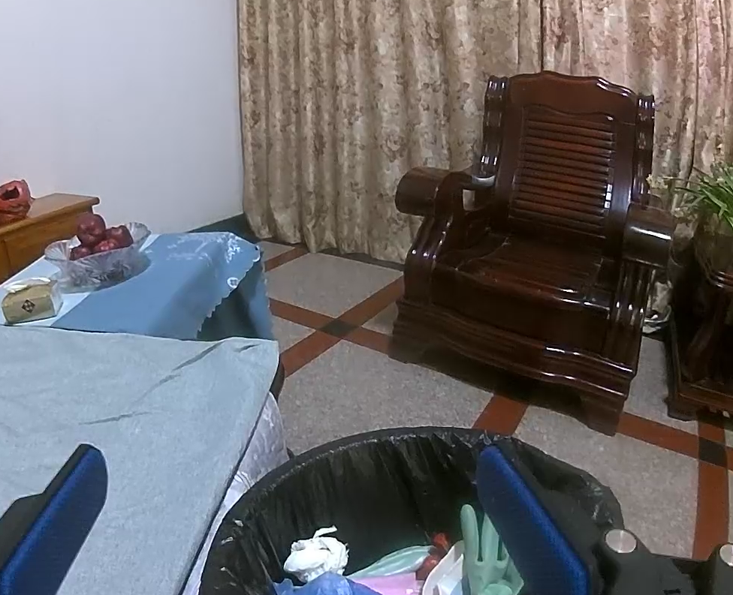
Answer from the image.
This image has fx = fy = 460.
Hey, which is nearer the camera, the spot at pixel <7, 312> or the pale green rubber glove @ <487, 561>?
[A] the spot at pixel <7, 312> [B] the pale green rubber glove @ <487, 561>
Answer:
[B] the pale green rubber glove @ <487, 561>
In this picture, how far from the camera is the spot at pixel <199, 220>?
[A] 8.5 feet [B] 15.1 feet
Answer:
[A] 8.5 feet
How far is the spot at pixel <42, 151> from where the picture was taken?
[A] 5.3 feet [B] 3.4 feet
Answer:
[A] 5.3 feet
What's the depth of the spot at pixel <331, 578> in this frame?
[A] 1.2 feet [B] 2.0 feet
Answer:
[A] 1.2 feet
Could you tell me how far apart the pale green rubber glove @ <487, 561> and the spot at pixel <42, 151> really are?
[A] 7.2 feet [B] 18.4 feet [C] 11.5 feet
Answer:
[A] 7.2 feet
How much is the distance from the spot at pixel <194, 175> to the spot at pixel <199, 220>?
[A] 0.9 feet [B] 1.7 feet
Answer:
[A] 0.9 feet
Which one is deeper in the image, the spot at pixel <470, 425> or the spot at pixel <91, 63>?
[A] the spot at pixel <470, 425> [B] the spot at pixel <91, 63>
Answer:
[B] the spot at pixel <91, 63>
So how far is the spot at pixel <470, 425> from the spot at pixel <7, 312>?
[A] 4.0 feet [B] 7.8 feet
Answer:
[A] 4.0 feet
